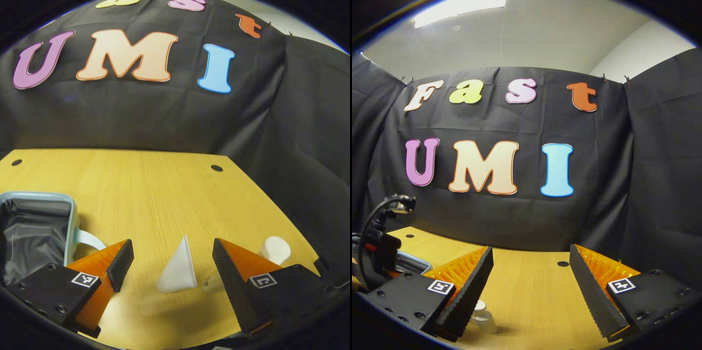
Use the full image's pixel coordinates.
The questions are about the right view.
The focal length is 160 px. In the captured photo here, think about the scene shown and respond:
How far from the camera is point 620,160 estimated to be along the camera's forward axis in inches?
34.10

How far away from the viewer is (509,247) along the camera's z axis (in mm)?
783

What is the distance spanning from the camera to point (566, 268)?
576mm

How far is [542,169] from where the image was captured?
2.736 ft

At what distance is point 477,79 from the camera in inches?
35.30

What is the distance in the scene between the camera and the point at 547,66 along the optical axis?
2.076 m

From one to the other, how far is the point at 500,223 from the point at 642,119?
1.167 metres

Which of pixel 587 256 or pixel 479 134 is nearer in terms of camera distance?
pixel 587 256

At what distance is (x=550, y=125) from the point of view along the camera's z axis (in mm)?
870

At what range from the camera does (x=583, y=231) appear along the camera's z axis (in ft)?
2.674

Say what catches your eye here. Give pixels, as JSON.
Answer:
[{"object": "little jar", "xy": [481, 316]}]

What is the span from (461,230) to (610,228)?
89.4 centimetres

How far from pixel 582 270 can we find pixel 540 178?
2.385 feet

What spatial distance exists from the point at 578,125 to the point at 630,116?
46.2cm

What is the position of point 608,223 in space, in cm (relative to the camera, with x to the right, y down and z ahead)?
(49.6, 33.6, 82.2)

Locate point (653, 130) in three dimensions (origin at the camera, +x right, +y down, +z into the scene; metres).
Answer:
(0.762, -0.317, 0.673)

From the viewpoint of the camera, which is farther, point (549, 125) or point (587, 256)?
point (549, 125)

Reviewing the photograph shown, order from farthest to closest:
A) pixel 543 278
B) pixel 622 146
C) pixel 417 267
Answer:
pixel 622 146 → pixel 543 278 → pixel 417 267
